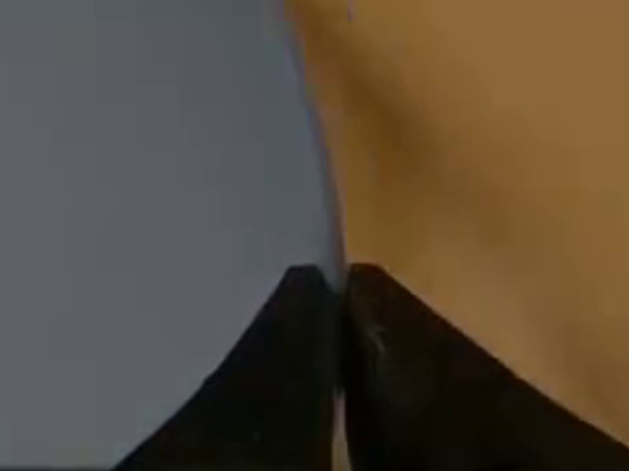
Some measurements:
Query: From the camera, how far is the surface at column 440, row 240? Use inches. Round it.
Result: 8 inches from the camera.
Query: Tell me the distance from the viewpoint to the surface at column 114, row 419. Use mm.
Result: That's 145 millimetres.
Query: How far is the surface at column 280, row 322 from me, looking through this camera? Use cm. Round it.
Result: Close to 9 centimetres.
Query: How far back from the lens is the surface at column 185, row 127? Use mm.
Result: About 127 millimetres from the camera.
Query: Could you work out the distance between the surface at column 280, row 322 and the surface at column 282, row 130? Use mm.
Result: Best guess: 43 millimetres.
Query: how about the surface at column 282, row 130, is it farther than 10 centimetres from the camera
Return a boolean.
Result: True
